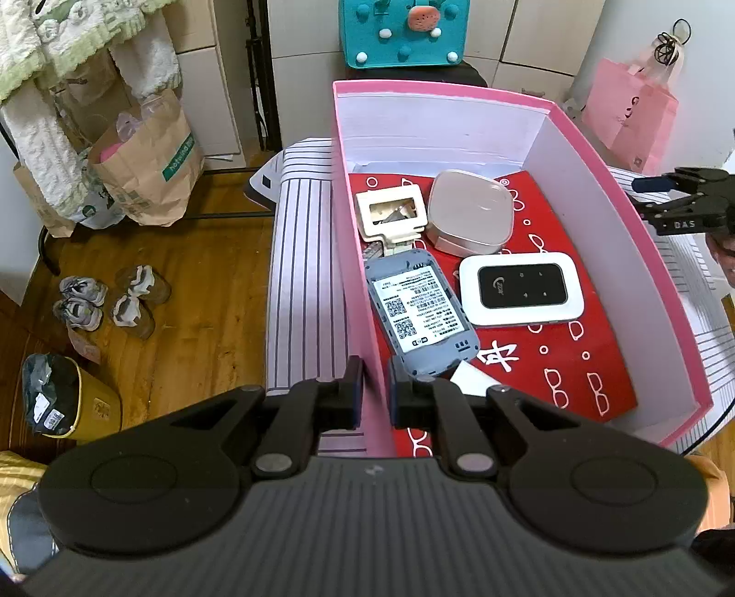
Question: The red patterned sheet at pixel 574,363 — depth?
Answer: 22.1 cm.

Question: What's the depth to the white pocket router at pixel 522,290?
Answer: 24.5 cm.

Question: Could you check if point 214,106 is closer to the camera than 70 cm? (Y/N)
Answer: N.

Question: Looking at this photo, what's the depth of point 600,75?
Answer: 74.4 cm.

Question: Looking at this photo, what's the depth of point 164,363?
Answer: 87.2 cm.

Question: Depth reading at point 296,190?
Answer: 31.8 cm.

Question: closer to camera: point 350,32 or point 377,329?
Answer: Point 377,329.

